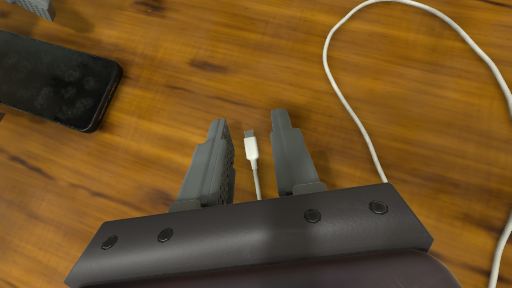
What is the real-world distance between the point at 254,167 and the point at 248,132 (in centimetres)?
3.2

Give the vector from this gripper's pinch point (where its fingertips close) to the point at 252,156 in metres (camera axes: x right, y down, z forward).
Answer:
(0.000, 0.020, 0.031)

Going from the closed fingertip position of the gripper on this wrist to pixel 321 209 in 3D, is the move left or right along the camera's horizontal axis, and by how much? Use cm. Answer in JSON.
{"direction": "right", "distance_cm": 2.2}

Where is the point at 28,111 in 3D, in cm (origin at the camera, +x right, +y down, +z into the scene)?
(-22.7, -3.2, 21.3)

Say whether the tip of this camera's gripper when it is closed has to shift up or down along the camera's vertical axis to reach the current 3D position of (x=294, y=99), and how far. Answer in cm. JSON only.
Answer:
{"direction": "up", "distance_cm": 3.2}

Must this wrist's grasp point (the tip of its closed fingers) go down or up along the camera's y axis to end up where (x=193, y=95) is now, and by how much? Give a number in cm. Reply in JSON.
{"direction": "up", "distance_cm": 3.8}

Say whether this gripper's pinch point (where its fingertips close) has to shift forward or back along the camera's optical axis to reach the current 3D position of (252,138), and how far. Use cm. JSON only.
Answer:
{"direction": "forward", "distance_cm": 3.4}

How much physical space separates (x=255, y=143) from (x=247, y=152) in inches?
0.41

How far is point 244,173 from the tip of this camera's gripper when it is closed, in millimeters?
50

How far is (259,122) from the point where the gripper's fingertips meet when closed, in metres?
0.044

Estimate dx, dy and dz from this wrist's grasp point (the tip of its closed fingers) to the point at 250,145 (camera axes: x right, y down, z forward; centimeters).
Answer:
(-0.2, 1.1, 3.3)

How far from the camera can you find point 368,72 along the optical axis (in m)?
0.194

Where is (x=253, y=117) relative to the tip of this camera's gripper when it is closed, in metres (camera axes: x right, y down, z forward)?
(0.001, -0.015, 0.044)

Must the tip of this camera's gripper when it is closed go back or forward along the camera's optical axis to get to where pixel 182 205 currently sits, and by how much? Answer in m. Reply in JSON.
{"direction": "back", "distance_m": 0.070}

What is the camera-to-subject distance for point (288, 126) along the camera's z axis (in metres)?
0.122

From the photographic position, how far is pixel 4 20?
0.833 feet

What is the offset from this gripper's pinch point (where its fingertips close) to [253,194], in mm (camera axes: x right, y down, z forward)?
(1, 53, 31)

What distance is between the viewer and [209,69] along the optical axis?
0.695 ft

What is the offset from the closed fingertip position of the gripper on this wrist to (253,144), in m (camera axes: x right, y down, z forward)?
(0.001, 0.010, 0.033)
